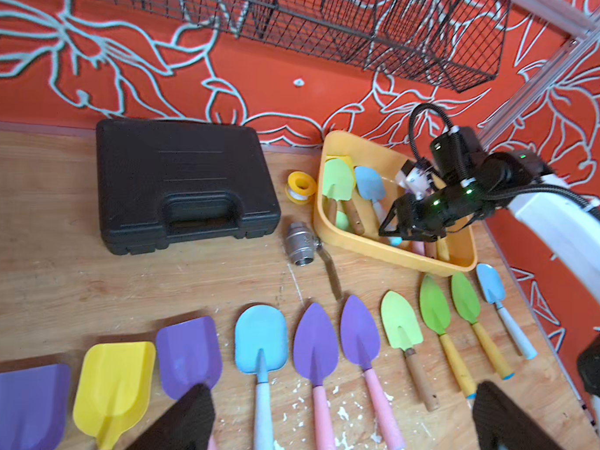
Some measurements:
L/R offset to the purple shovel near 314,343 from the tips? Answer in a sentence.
The left/right gap between the gripper fingers and the purple shovel near 314,343 measures 4.1 cm to the left.
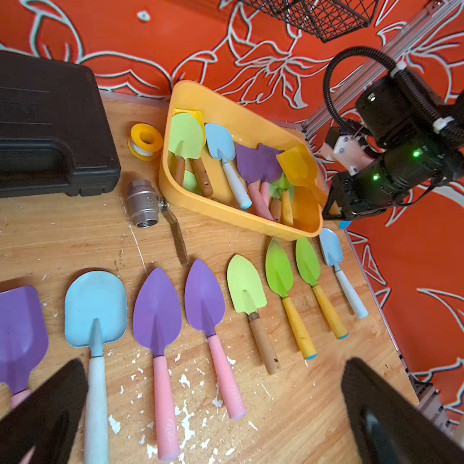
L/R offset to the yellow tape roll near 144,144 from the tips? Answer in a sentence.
The left/right gap between the gripper fingers and the yellow tape roll near 144,144 measures 11.8 cm to the left.
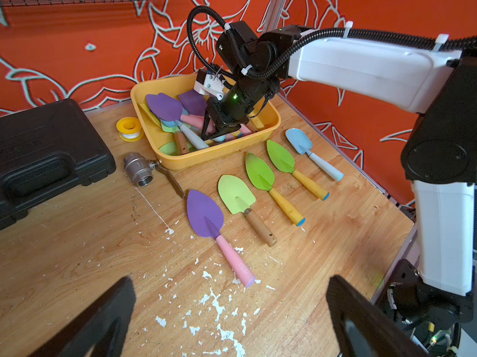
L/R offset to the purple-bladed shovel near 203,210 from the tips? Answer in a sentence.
The left/right gap between the gripper fingers and the purple-bladed shovel near 203,210 measures 5.7 cm to the left.
